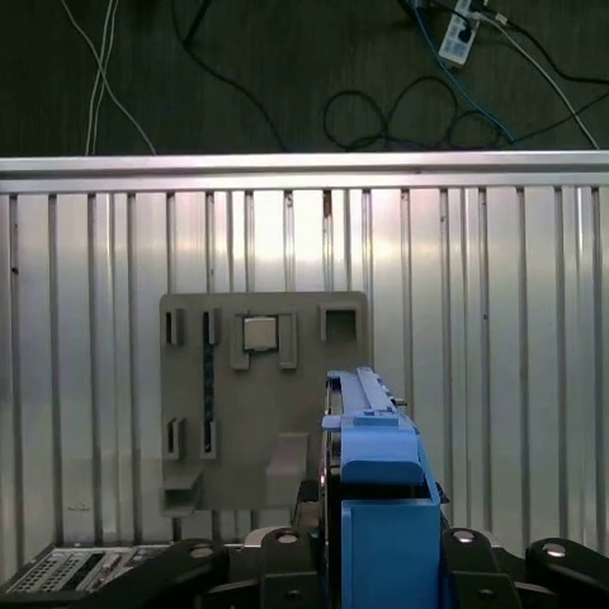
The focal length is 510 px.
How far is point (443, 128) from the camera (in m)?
1.363
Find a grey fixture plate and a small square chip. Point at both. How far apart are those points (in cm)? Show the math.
Grey fixture plate: at (263, 393), depth ≈ 50.4 cm
Small square chip: at (263, 333), depth ≈ 49.8 cm
Offset in the image plane ≈ 6.1 cm
Depth offset = 50.4 - 49.8 = 0.6 cm
Total distance = √(offset in the image plane² + depth offset²) = √(6.1² + 0.6²) = 6.1 cm
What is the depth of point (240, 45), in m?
1.347
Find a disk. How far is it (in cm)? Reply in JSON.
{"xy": [374, 500], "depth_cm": 11.4}
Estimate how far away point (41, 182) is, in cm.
50.8
